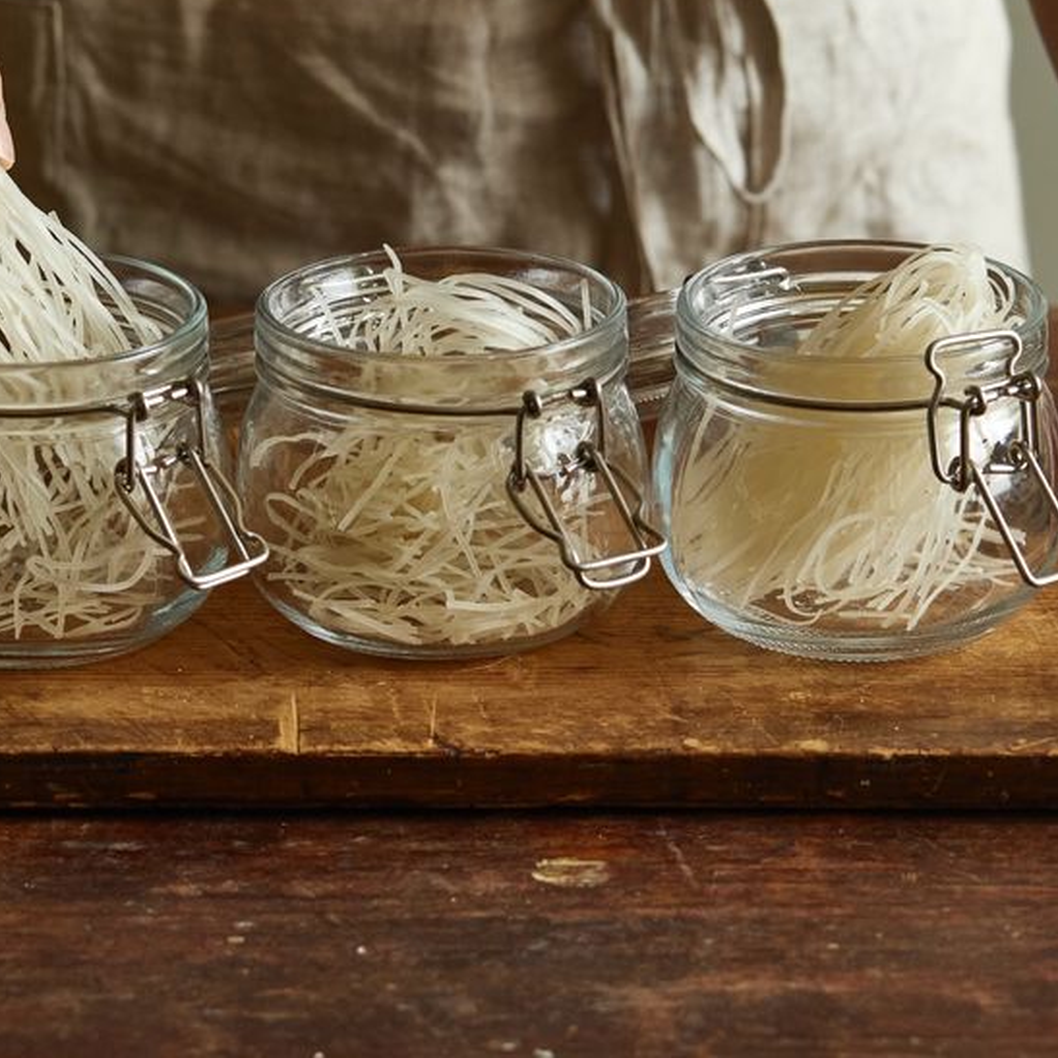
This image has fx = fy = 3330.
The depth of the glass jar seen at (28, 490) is 84.2 cm.
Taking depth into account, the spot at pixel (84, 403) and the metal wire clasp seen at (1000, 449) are 23.6 cm apart.
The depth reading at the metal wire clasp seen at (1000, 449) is 85.8 cm.
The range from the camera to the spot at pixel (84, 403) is 83.9 cm.
